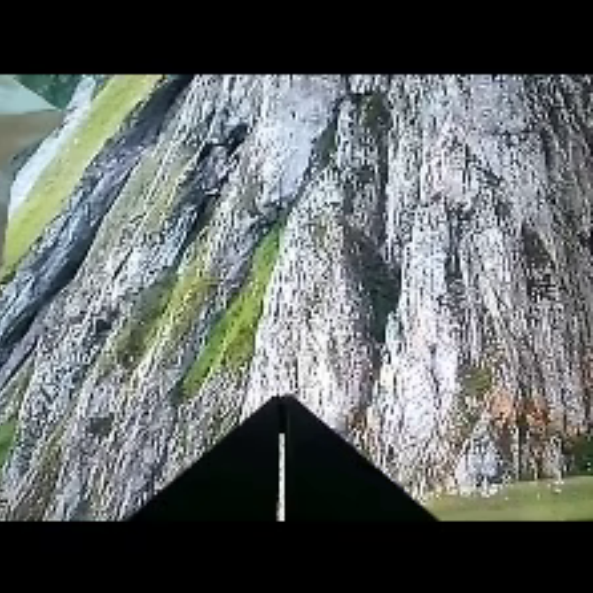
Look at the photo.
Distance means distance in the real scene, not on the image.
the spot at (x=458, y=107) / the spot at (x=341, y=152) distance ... 8.2 cm
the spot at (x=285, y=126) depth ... 41.6 cm
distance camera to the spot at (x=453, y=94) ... 42.4 cm
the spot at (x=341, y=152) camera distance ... 41.8 cm
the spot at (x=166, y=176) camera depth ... 41.3 cm
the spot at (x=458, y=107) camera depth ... 42.3 cm
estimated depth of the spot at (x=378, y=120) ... 42.0 cm
